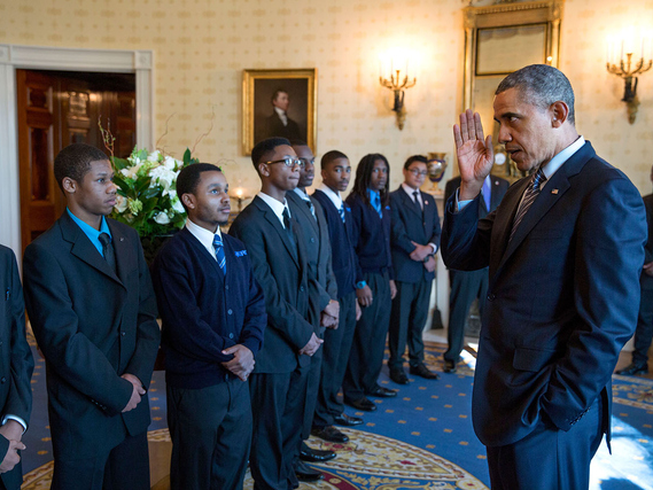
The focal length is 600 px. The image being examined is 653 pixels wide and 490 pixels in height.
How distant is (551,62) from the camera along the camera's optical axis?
5967mm

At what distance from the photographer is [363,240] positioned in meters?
4.53

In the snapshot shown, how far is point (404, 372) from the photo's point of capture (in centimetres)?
505

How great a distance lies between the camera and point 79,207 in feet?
7.40

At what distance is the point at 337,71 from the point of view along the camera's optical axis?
676cm

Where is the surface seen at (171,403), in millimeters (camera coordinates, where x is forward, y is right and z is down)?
(2464, -642, 656)

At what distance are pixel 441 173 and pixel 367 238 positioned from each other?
2247 mm

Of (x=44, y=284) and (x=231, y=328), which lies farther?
(x=231, y=328)

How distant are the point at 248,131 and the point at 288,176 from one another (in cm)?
408

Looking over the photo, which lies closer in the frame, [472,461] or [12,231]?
[472,461]

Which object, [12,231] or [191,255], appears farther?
[12,231]

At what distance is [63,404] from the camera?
2.13m

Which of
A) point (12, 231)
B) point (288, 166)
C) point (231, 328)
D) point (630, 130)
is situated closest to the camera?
point (231, 328)

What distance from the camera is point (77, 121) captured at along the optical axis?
7830 millimetres

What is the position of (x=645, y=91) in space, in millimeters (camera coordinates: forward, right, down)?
(5770, 3053, -1472)

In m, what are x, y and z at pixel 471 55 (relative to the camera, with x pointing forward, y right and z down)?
(6.28, 1.51, -1.98)

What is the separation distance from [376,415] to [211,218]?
226 cm

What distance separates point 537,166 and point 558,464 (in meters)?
0.86

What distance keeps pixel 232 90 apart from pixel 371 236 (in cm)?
340

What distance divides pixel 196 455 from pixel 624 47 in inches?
216

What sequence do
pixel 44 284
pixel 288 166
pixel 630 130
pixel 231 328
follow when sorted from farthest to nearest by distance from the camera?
pixel 630 130
pixel 288 166
pixel 231 328
pixel 44 284

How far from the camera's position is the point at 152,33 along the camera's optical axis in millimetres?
6998

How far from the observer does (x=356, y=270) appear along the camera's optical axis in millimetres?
4321
